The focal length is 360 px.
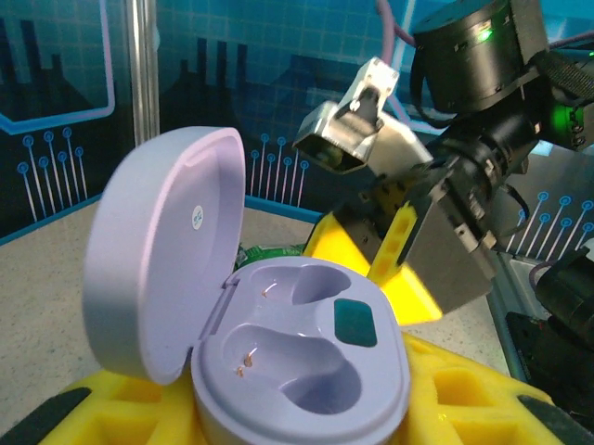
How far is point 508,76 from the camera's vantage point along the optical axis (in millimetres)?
222

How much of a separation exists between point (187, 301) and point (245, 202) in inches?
28.46

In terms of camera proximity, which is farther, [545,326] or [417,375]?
[545,326]

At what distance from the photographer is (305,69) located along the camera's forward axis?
2.212ft

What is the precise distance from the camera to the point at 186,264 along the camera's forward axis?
7.8 cm

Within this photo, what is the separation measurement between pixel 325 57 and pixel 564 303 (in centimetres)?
53.1

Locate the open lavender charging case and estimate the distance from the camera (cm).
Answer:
(297, 371), 6.6 cm

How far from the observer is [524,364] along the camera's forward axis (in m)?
0.428

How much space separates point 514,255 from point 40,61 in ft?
2.919

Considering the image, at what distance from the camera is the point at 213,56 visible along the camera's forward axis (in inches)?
28.00

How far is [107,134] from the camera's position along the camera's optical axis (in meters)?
0.720

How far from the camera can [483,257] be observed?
0.185 m

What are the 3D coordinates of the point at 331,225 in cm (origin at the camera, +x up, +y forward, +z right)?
(-0.3, 26.6, 2.6)

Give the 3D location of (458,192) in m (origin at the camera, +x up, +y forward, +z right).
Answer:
(0.015, 0.184, 0.083)

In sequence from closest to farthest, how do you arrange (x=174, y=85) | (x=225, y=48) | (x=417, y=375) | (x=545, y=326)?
(x=417, y=375) < (x=545, y=326) < (x=225, y=48) < (x=174, y=85)

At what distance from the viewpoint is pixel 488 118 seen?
24.4 cm

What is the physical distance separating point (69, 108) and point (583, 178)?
2.951ft

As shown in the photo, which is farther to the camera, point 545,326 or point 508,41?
point 545,326
